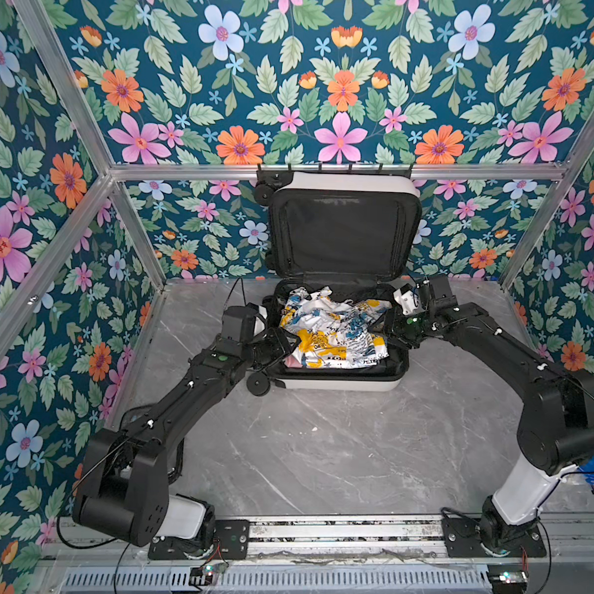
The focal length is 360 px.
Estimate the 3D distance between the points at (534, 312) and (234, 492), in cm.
99.3
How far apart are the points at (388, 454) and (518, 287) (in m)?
0.737
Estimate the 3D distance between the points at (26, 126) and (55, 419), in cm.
60.3
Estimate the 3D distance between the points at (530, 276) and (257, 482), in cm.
100.5
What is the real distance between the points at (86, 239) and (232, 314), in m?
0.504
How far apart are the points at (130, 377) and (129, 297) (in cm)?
23.9
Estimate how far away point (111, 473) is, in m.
0.476
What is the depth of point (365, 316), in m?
1.001
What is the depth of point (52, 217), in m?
0.773
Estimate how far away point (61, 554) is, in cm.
73.6
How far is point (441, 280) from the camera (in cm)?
72.4
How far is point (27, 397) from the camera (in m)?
0.719
